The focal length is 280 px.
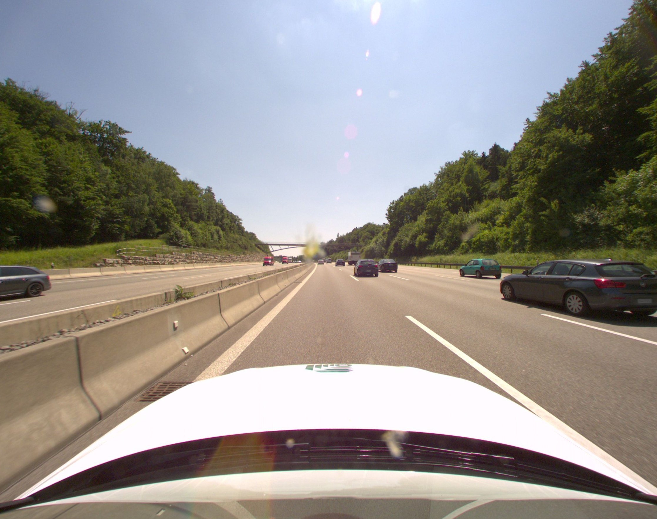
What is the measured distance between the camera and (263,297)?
32.4ft

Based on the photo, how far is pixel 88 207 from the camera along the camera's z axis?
38.1 meters

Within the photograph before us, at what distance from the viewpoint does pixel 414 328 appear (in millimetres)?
6135

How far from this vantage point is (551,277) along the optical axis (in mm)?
8141

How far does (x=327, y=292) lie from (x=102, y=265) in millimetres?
33687

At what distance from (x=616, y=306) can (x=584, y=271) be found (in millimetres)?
1158

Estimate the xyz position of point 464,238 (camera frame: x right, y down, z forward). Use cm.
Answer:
(2482, -373, 5228)

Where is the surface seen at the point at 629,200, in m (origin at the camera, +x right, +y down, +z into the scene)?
(24.80, -4.84, 23.69)

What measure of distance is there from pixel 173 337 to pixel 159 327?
0.33 metres

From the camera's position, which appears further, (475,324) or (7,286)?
(7,286)

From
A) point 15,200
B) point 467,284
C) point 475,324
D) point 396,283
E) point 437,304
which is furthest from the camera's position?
point 15,200

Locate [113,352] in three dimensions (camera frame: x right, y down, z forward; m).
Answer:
(-2.35, 1.01, 3.09)

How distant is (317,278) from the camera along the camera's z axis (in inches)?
873

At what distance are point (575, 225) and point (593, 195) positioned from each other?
472 centimetres

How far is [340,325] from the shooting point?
648 centimetres

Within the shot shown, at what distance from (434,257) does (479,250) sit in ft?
41.7

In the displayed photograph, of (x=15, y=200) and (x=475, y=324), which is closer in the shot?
(x=475, y=324)

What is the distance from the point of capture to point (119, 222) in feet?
160

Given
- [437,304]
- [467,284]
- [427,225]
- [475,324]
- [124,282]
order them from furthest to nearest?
[427,225]
[124,282]
[467,284]
[437,304]
[475,324]

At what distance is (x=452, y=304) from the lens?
30.2 ft

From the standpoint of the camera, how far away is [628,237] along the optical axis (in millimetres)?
22568

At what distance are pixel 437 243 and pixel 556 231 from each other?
29.6 m

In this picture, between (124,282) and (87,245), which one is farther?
(87,245)
